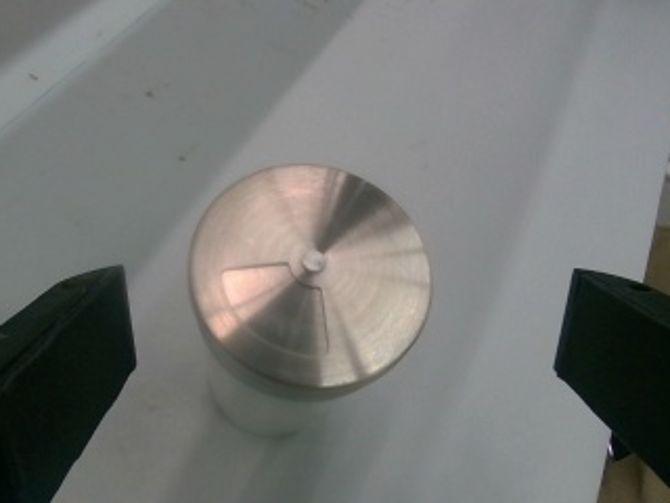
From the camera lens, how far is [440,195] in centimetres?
29.5

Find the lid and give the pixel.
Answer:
(310,279)

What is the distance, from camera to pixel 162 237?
0.233 metres

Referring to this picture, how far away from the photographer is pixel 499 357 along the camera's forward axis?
0.844 feet

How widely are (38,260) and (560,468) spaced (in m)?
0.280

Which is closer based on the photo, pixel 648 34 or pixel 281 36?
pixel 281 36

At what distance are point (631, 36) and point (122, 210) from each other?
0.460 metres

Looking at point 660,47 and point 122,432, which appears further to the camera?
point 660,47

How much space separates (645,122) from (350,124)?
0.249 meters

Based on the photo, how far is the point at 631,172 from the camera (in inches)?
13.77

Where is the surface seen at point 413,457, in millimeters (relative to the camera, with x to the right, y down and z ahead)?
(37, 99, 221)

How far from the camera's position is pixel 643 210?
33.5 centimetres

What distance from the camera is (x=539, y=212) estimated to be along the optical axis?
310 mm

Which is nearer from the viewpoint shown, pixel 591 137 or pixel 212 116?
pixel 212 116

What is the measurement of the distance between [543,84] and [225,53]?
0.248 metres

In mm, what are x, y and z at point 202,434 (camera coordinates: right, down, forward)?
(-60, 83, 200)

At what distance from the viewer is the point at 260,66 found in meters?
0.303

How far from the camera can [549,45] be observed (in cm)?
39.6
